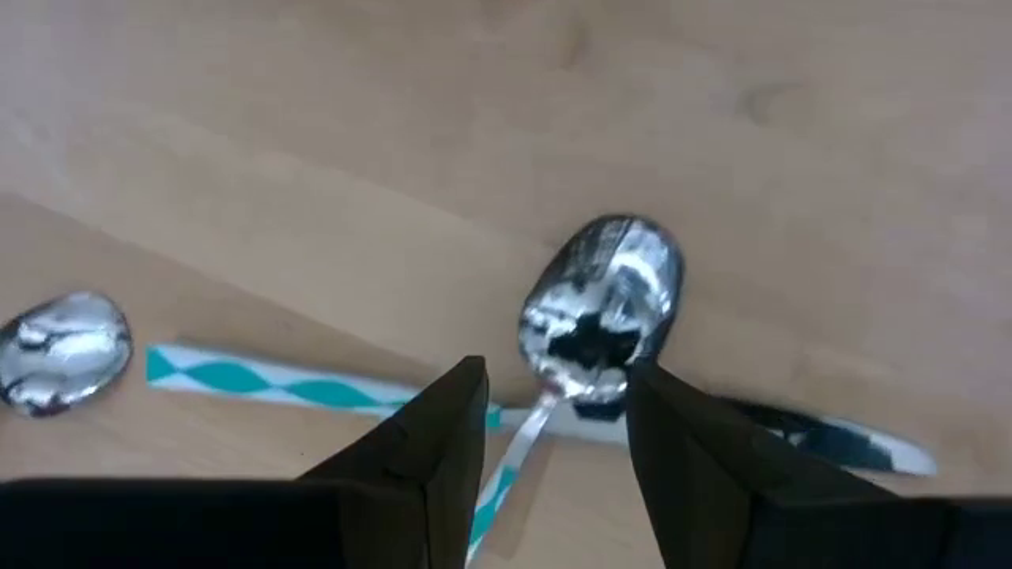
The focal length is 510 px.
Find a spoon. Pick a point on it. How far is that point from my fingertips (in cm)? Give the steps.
Where the fingertips would meet: pixel (559, 375), depth ≈ 10.9 cm
Spoon: pixel (65, 342), depth ≈ 19.0 cm
Forward = object depth − fingertip depth = 19.0 − 10.9 = 8.1 cm
Right of the fingertips ≈ -17.6 cm
Down from the fingertips ≈ 0.2 cm
Distance = √(forward² + right² + down²) = √(8.1² + (-17.6)² + 0.2²) = 19.4 cm
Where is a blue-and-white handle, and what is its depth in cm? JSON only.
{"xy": [508, 468], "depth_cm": 15.6}
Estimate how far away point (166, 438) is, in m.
0.19
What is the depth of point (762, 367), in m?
0.14
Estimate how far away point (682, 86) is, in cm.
14.1
